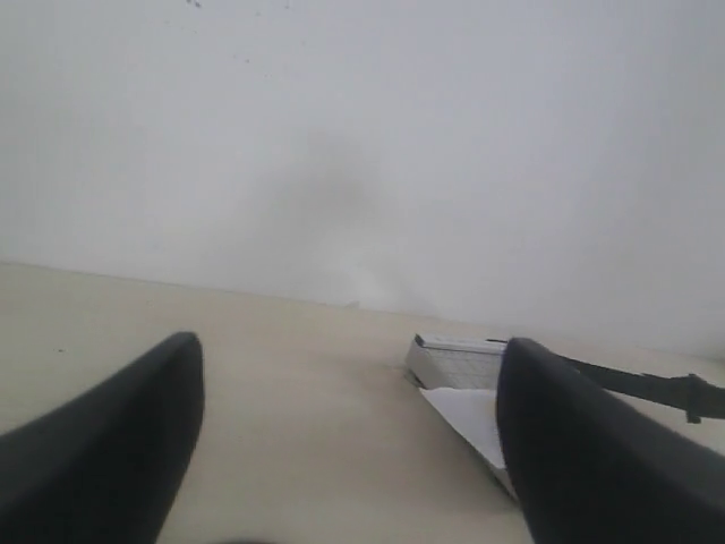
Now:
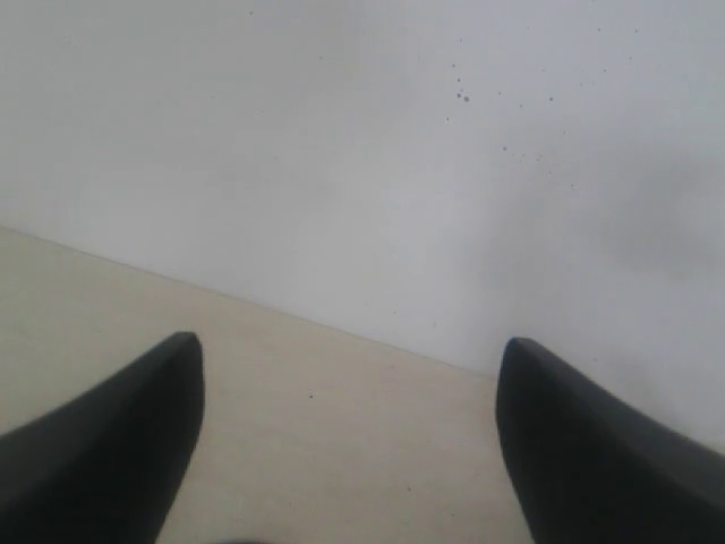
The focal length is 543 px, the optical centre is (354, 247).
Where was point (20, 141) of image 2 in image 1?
out of view
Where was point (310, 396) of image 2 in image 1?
[57, 349]
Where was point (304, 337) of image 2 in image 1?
[46, 286]
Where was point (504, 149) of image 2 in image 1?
[249, 60]
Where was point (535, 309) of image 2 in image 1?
[300, 224]
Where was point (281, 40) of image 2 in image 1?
out of view
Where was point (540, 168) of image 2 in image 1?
[288, 80]
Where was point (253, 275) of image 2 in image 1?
out of view
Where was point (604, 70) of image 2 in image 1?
out of view
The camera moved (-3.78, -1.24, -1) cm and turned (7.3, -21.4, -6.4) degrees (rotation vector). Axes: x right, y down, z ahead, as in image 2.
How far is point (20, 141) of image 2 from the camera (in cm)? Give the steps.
Same point in image 1: out of view, so can't triangulate
Estimated depth ≈ 65.4 cm
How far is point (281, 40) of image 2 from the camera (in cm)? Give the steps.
Same point in image 1: out of view, so can't triangulate
Estimated depth ≈ 60.7 cm
